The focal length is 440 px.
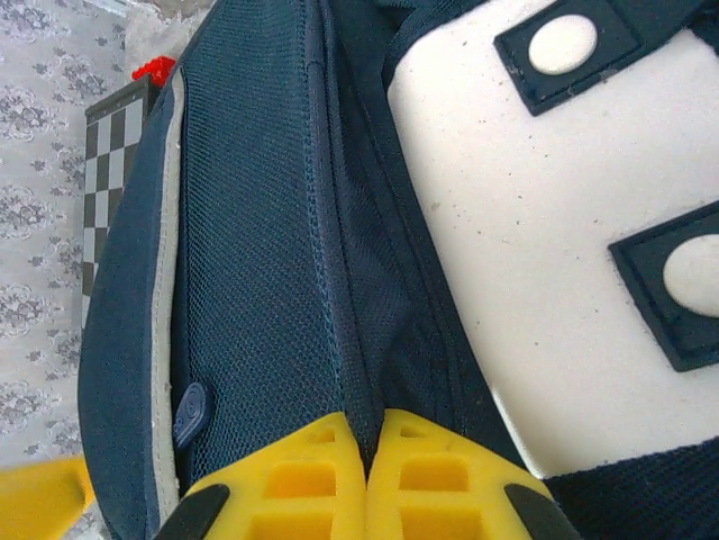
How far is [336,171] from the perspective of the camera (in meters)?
0.11

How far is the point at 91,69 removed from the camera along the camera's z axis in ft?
1.81

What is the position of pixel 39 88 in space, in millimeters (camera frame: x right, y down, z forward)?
(-381, -216, 515)

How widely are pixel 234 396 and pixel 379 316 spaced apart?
0.169ft

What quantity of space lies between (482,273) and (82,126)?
604 mm

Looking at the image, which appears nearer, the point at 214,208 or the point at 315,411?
the point at 315,411

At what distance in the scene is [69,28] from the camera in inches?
21.08

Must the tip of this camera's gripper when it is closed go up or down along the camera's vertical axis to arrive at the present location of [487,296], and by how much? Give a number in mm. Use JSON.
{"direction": "up", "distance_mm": 29}

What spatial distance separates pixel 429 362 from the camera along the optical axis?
0.378 ft

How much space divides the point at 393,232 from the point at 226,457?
0.08 metres

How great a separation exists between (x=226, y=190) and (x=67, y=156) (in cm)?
51.8

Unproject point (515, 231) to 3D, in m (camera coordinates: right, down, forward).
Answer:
(0.040, -0.010, 0.113)

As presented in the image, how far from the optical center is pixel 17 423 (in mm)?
511

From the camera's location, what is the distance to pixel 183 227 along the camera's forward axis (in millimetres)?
157

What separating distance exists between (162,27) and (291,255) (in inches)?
18.95

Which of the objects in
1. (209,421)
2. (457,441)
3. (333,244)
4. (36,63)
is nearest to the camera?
(457,441)

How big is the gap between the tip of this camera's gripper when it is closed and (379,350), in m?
0.02

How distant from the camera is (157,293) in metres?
0.15

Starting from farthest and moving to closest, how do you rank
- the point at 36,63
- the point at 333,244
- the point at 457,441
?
the point at 36,63, the point at 333,244, the point at 457,441

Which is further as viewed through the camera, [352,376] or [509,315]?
[509,315]

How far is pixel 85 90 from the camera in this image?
1.802ft

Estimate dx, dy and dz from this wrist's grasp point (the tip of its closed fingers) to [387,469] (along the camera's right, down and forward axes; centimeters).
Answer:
(0.3, -0.5, -2.6)

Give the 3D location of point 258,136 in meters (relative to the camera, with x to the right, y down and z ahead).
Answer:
(-0.032, -0.042, 0.138)

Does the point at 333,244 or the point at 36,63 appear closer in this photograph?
the point at 333,244

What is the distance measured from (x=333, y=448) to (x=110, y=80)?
65.2 centimetres

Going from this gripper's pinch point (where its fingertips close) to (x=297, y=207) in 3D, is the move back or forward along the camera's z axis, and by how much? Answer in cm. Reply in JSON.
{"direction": "forward", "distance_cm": 2.9}

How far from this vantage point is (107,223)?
0.46 m
